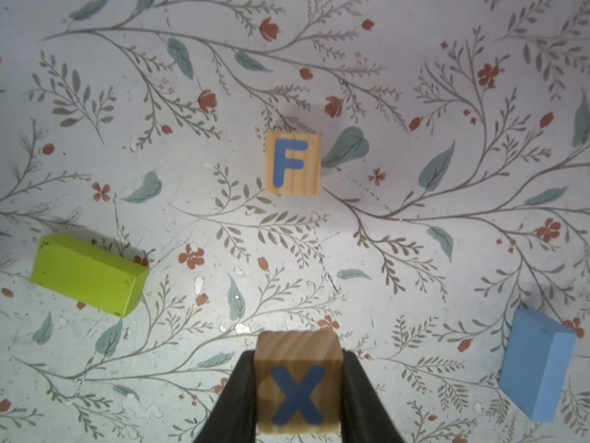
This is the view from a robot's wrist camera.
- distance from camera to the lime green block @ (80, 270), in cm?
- It's roughly 15.6 cm from the lens.
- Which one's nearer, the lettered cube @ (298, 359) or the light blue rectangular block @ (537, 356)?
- The lettered cube is nearer.
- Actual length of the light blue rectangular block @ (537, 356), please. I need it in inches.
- About 2.4 in, I think.
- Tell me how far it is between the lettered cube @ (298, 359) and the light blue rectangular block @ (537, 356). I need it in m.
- My estimate is 0.179 m.
